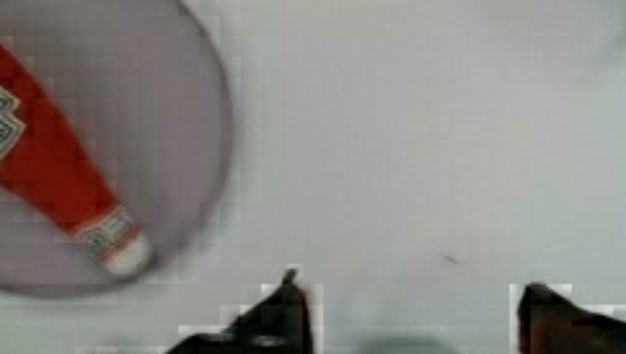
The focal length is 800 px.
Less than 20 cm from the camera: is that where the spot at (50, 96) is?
No
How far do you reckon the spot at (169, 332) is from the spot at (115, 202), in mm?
That's roughly 90 mm.
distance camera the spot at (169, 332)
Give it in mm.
Estimated at 498 mm.
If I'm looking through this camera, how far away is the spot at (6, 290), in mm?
488 mm from the camera.
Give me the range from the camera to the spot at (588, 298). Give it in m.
Roughly 0.521 m from the viewpoint.
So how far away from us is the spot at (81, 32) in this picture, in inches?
19.1 in.
